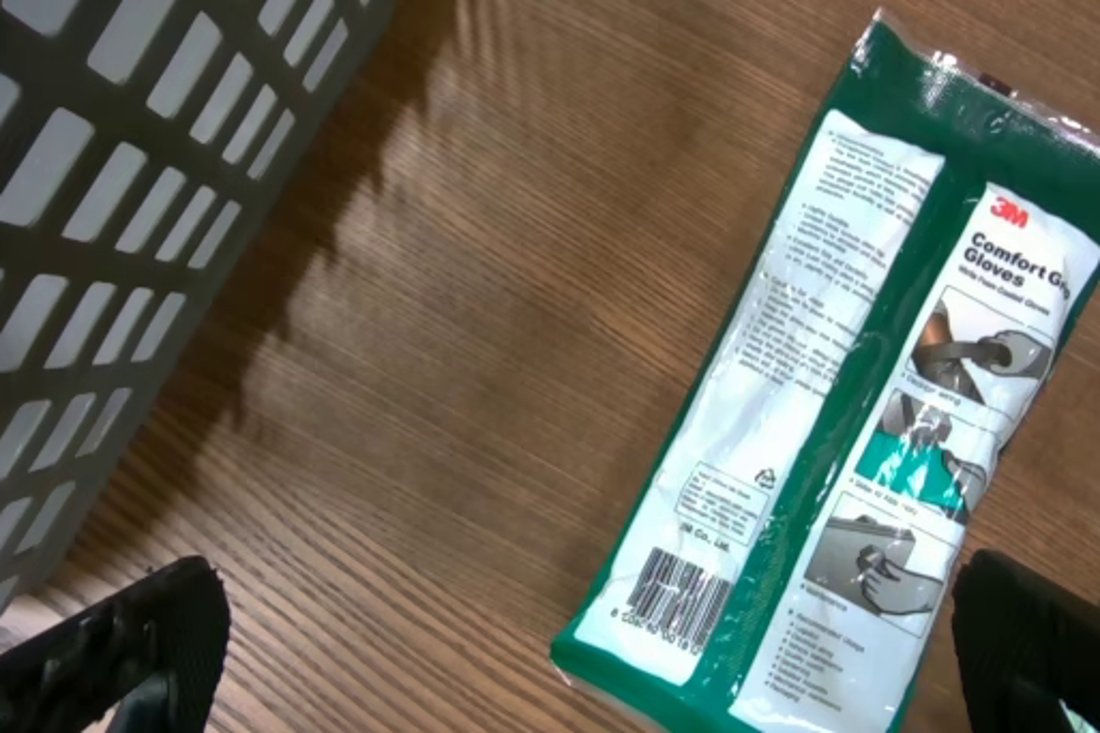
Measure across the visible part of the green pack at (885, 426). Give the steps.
True span ≈ 12.2 cm
Endpoints: (716, 342), (988, 478)
Apparent span = √((988 − 716)² + (478 − 342)²) = 304 px
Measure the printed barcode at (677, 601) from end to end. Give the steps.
True span ≈ 3.5 cm
Endpoints: (637, 583), (717, 620)
Apparent span = √((717 − 637)² + (620 − 583)²) = 88 px
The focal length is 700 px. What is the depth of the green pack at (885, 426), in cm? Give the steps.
Distance = focal length × true span / apparent span = 700 × 12.2 / 304 = 28.1 cm
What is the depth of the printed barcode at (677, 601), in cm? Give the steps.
Distance = focal length × true span / apparent span = 700 × 3.5 / 88 = 27.8 cm
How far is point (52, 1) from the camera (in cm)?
13.5
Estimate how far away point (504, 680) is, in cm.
28.2
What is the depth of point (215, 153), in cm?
22.0
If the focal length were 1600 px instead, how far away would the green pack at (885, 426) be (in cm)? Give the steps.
Distance = focal length × true span / apparent span = 1600 × 12.2 / 304 = 64.2 cm
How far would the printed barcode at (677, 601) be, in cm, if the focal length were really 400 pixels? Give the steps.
Distance = focal length × true span / apparent span = 400 × 3.5 / 88 = 15.9 cm
